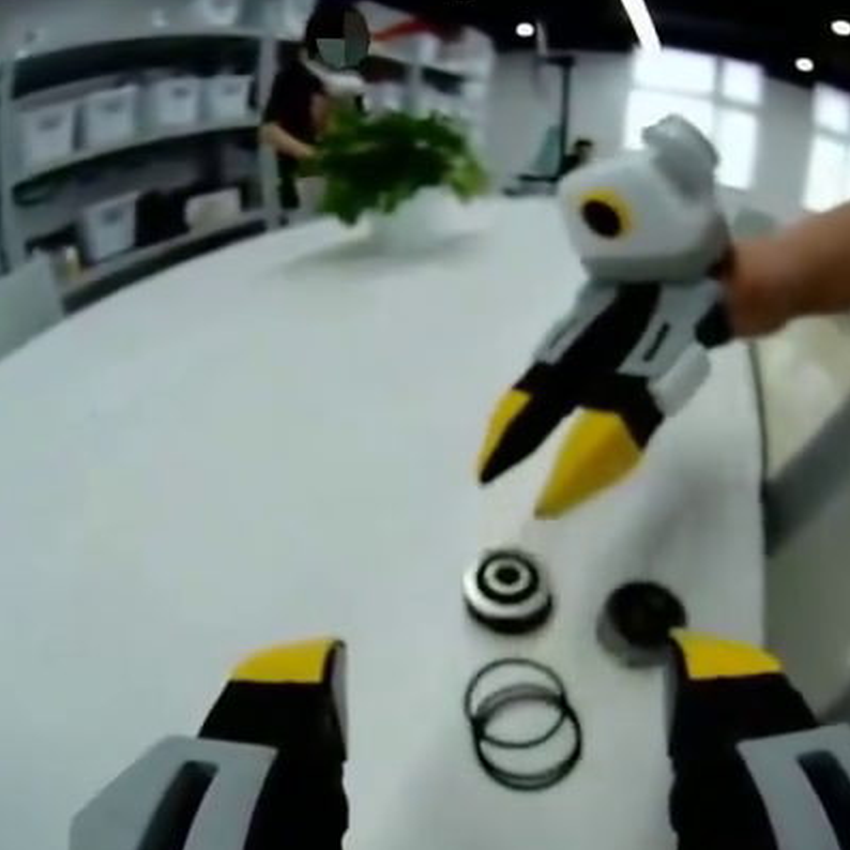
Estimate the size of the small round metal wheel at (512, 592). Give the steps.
Actual size ≈ 4.0 cm
Endpoints: (465, 592), (551, 592)
Apparent size = 551 − 465 = 86 px
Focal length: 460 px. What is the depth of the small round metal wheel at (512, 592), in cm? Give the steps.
Depth = focal length × actual size / apparent size = 460 × 4.0 / 86 = 21.4 cm
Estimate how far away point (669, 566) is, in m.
0.237
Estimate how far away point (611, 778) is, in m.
0.142
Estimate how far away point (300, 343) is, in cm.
46.6
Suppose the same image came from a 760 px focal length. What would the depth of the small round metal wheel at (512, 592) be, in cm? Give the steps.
Depth = focal length × actual size / apparent size = 760 × 4.0 / 86 = 35.3 cm
